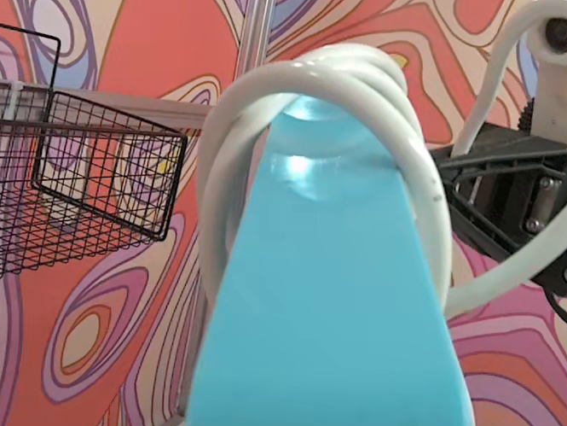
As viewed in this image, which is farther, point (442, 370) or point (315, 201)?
point (315, 201)

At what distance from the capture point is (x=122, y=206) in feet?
2.356

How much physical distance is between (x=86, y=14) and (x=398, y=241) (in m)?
0.597

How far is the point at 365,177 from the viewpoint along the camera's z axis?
4.58 inches

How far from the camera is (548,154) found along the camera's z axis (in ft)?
0.943

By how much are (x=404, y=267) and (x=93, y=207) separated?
0.614m

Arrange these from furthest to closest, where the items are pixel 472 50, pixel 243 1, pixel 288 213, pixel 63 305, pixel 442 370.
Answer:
pixel 243 1 > pixel 472 50 > pixel 63 305 > pixel 288 213 > pixel 442 370

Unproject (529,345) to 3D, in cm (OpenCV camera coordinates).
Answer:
(33.5, 16.3, 78.3)

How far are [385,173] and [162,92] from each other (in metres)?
0.667

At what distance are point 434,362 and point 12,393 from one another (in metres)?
0.669

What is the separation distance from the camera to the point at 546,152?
0.939 ft

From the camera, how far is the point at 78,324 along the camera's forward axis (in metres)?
0.717

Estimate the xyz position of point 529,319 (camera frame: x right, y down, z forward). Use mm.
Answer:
(334, 131, 779)

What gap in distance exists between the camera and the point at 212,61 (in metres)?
0.833

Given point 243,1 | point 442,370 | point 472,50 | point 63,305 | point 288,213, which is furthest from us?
point 243,1

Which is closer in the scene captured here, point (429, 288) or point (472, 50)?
point (429, 288)

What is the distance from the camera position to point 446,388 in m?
0.068

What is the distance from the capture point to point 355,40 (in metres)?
0.839

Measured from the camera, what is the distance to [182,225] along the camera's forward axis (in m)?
0.872

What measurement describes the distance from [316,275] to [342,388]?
21 millimetres

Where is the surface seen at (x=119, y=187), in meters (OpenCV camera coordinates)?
(-0.196, -0.034, 0.709)

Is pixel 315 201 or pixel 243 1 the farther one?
pixel 243 1

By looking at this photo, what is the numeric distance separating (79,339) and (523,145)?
59.6 centimetres
